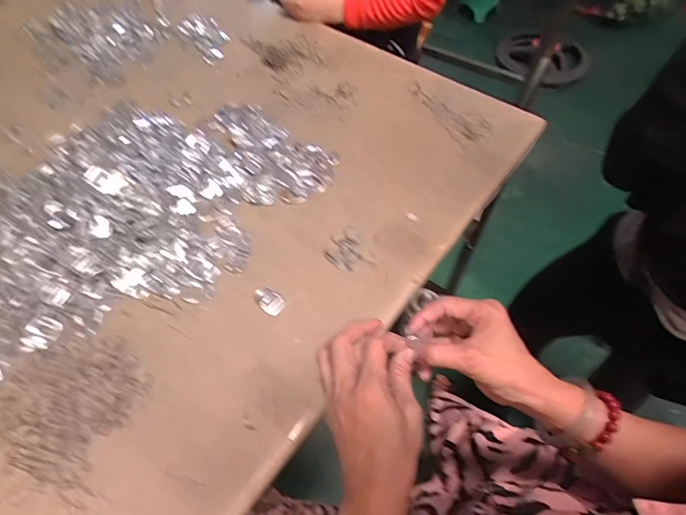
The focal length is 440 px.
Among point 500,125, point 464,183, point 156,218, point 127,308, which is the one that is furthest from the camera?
point 500,125

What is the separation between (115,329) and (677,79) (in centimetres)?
68.5

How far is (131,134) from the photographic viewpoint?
72.2cm

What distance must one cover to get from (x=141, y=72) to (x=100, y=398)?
64.5 centimetres

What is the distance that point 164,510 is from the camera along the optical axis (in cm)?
44.8

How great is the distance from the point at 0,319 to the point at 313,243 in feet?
1.34

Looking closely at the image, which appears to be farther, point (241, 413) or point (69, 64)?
point (69, 64)

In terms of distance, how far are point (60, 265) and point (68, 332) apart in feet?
0.31

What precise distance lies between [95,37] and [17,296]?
606 millimetres

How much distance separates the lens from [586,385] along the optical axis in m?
0.38

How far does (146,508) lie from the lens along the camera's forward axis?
1.476 feet

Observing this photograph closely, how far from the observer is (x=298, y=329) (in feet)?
1.82

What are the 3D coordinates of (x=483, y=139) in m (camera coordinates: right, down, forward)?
(0.247, -0.208, 0.773)

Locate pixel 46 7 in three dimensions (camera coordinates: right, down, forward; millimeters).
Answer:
(-649, -547, 964)

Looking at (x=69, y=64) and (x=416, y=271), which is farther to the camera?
(x=69, y=64)

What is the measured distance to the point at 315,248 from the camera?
2.047 feet

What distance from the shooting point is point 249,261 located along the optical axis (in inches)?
24.07

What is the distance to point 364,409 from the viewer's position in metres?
0.31

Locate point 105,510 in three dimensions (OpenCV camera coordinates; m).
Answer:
(-0.242, 0.258, 0.448)

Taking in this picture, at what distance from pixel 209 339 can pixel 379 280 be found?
23.4 cm

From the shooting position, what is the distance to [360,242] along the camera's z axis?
24.86 inches

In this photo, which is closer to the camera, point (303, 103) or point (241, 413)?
point (241, 413)

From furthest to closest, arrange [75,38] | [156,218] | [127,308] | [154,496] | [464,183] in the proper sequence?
[75,38] > [464,183] > [156,218] > [127,308] > [154,496]
